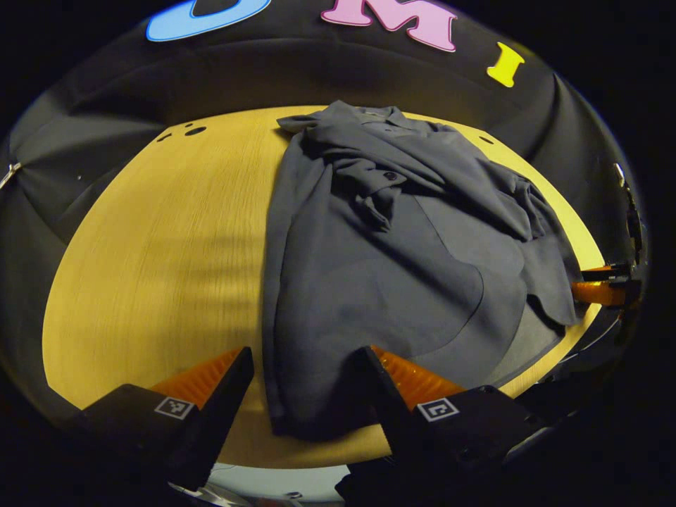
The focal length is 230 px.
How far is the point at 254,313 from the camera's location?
0.152m

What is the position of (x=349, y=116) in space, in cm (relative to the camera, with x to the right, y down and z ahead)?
(3.8, -35.4, 42.7)

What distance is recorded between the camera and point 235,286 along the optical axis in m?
0.164

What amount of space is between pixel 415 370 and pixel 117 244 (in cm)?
32.5

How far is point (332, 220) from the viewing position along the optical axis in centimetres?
21.2

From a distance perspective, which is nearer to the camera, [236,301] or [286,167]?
[236,301]

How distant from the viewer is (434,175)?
0.783 ft

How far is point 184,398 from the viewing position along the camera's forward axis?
0.189ft

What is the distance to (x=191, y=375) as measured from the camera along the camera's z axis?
80mm

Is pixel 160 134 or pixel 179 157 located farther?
pixel 160 134

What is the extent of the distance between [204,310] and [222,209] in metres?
0.130

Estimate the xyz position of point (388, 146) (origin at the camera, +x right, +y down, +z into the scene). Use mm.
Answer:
(66, -148, 246)

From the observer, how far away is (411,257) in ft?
0.618

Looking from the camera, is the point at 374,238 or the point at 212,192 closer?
the point at 374,238

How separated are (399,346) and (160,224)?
0.899ft

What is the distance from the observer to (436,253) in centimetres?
19.4

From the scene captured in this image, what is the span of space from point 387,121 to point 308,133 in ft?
0.981
